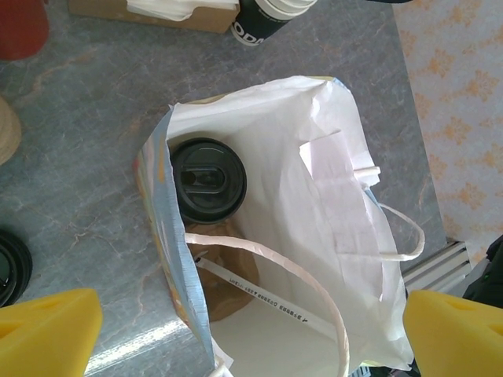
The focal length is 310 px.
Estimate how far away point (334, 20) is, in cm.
56.0
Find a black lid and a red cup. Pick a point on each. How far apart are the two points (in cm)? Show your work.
Black lid: at (208, 170), depth ~ 30.4 cm
Red cup: at (23, 17), depth ~ 29.8 cm
Offset across the image ~ 23.2 cm
Depth offset = 30.4 - 29.8 = 0.6 cm
Total distance = sqrt(offset across the image**2 + depth offset**2) = sqrt(23.2**2 + 0.6**2) = 23.2 cm
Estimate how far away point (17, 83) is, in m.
0.347
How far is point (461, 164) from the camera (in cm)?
64.4
